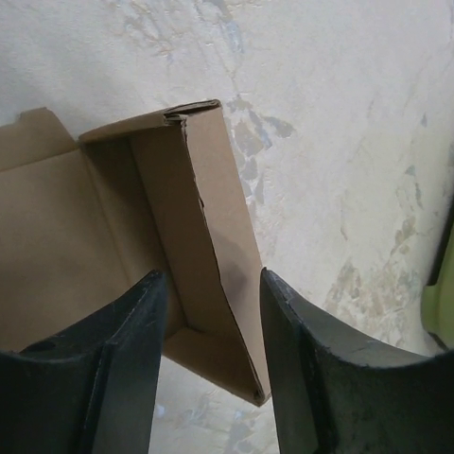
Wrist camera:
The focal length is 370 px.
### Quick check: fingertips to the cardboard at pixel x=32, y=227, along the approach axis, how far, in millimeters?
35 millimeters or so.

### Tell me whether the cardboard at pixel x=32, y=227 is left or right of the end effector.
Going by the photo, left.

